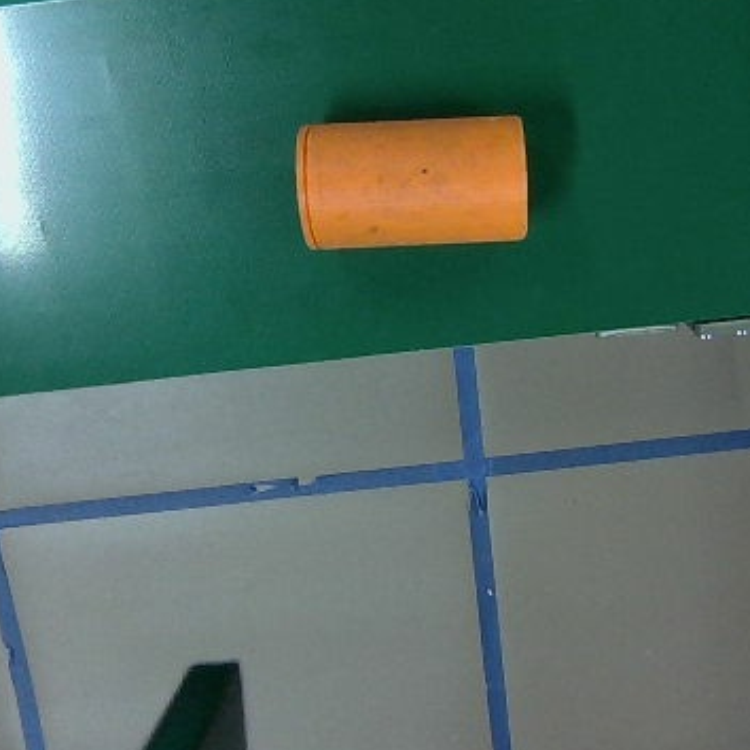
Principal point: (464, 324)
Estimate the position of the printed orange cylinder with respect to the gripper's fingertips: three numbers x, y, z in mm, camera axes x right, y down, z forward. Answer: (-32, -107, 182)
